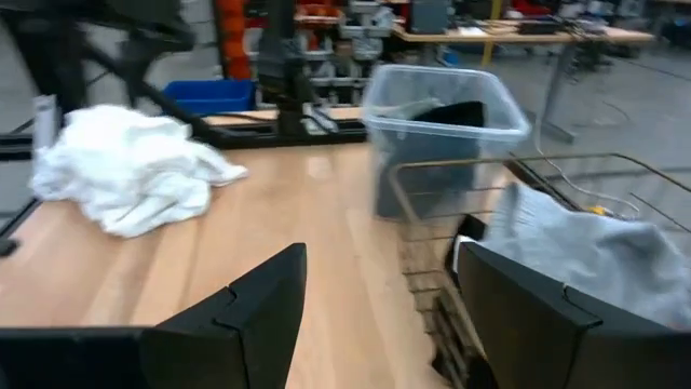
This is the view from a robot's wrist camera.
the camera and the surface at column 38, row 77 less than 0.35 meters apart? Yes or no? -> No.
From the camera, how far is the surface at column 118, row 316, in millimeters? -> It's roughly 337 millimeters from the lens.
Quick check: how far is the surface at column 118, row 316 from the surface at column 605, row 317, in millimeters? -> I get 397 millimeters.
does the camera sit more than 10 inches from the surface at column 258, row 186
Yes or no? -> Yes.
